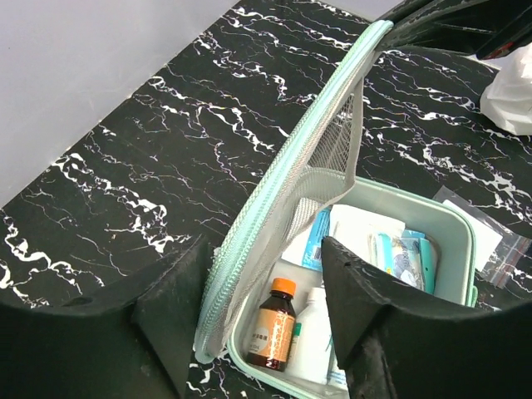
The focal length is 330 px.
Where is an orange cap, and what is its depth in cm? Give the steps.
Pixel: (285, 286)
Edge pixels: (273, 283), (295, 289)
Apparent size = sqrt((295 - 273)^2 + (289 - 283)^2) = 23 px
Physical size: about 2.8 cm
Depth = focal length * physical size / apparent size = 330 * 2.8 / 23 = 40.2 cm
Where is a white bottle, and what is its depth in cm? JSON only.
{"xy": [309, 357], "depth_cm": 34.4}
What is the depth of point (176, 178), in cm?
50.3
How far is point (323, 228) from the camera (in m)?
0.425
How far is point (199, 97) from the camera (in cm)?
57.9
